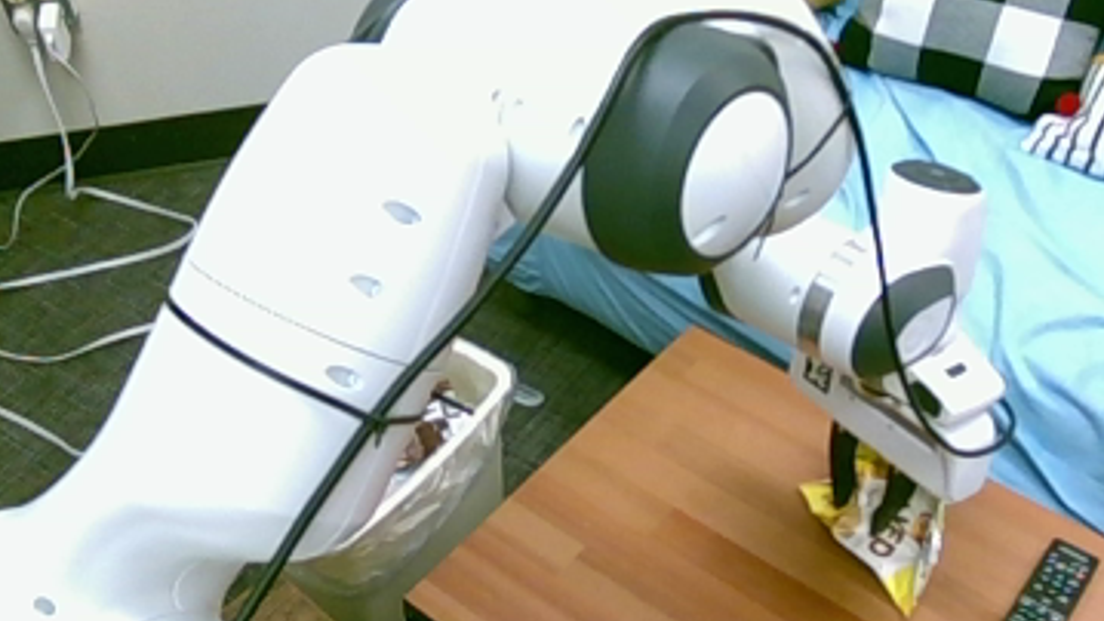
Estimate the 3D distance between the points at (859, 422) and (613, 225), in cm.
59.4
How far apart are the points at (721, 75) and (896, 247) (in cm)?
41.0
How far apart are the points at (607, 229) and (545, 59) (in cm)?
7.3
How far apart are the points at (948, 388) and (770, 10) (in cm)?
44.8
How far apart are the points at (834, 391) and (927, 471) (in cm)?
11.2
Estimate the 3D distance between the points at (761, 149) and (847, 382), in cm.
58.3
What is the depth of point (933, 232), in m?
0.847
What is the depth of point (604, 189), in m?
0.470
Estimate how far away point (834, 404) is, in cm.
104.1
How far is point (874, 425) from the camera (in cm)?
100.4
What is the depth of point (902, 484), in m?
1.008
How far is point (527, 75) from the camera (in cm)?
48.6
